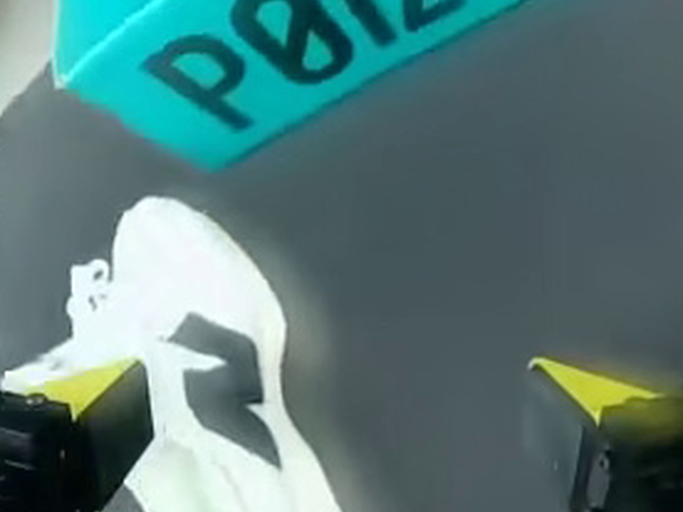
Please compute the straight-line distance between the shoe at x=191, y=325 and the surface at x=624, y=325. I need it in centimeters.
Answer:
Just about 25.5 cm.
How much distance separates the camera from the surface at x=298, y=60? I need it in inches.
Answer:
12.3 in.
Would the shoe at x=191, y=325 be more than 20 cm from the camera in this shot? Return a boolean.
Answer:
true
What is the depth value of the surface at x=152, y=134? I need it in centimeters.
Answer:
It's roughly 33.9 cm from the lens.
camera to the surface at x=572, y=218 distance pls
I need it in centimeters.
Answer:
Depth: 28.4 cm.
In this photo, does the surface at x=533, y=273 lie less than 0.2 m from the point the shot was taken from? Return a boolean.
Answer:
false
